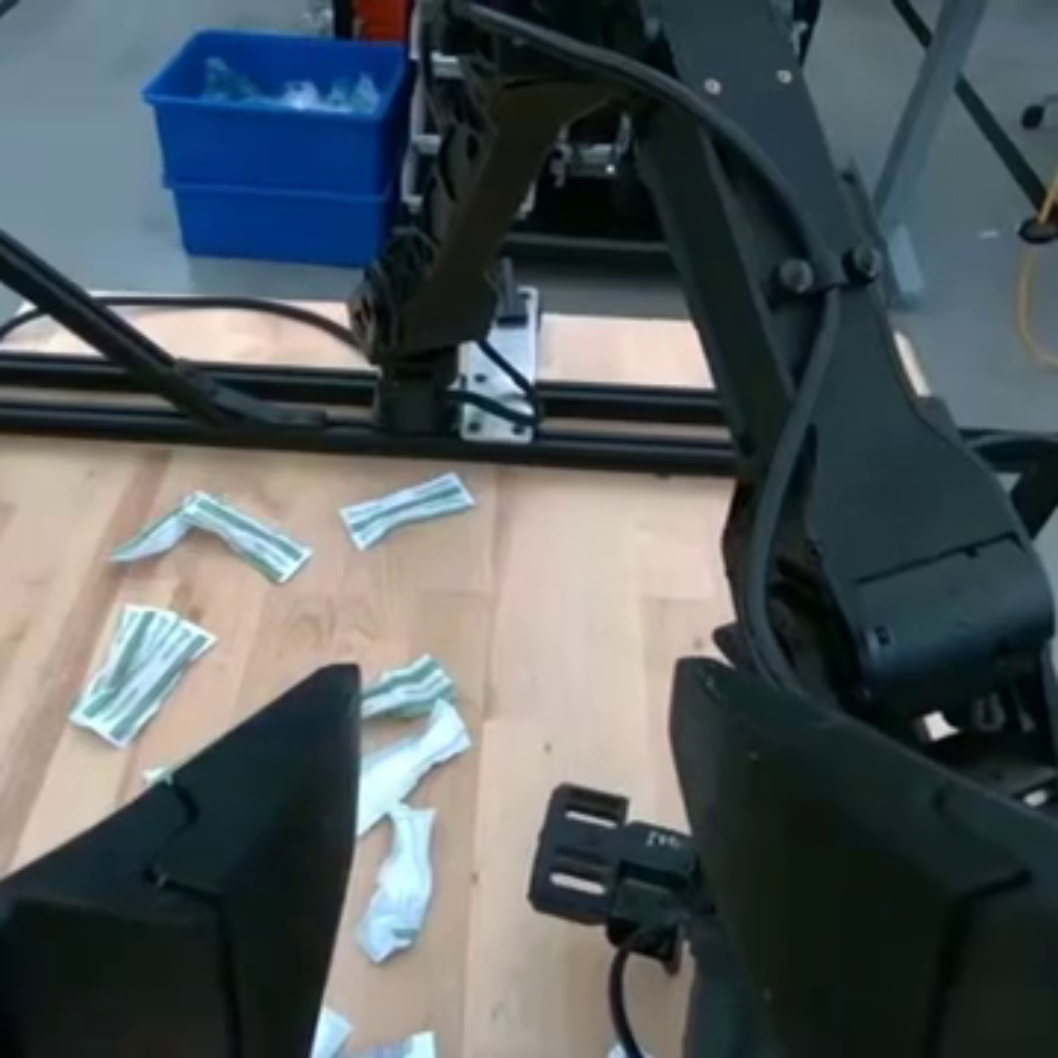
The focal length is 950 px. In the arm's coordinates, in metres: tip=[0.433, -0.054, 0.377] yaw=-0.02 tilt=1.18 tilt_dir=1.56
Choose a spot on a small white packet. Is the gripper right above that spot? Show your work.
Small white packet: pixel (401, 897)
Going straight down, the gripper lands: below the picture
Offset right in the picture ≈ -0.025 m
Offset up in the picture ≈ 0.152 m
Picture right, in the arm's axes = (cos(yaw), sin(yaw)) = (cos(-0.02), sin(-0.02)) = (1.000, -0.020)
Picture up, in the arm's axes = (-sin(yaw), cos(yaw)) = (0.020, 1.000)
Move = offset right * picture right + offset up * picture up = -0.025 * (1.000, -0.020) + 0.152 * (0.020, 1.000) = (-0.022, 0.152) m
Target = tip + move = (0.433, -0.054) + (-0.022, 0.152) = (0.411, 0.098) m
Distance to move = sqrt((-0.022)^2 + 0.152^2) = 0.154 m
Lined up (within 0.02 m)? 0.154 >= 0.02, so no
